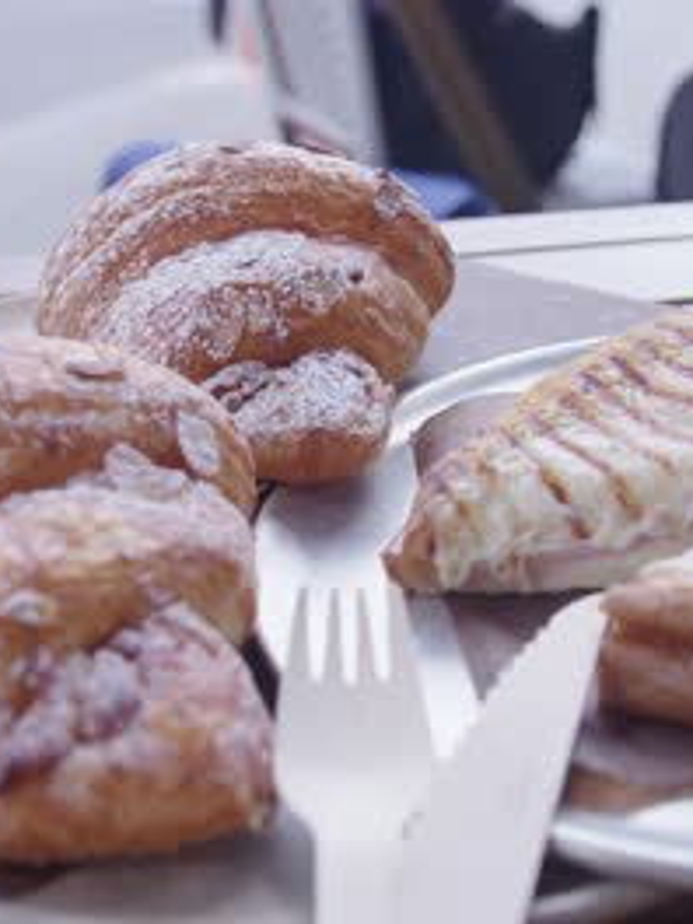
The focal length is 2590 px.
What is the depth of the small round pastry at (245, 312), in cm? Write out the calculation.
Edge pixels: (63, 235), (380, 449)
True size ~ 9.3 cm
Size in the image = sqrt((380 - 63)**2 + (449 - 235)**2) = 382 px
Depth = focal length * true size / size in the image = 2590 * 9.3 / 382 = 63.1 cm
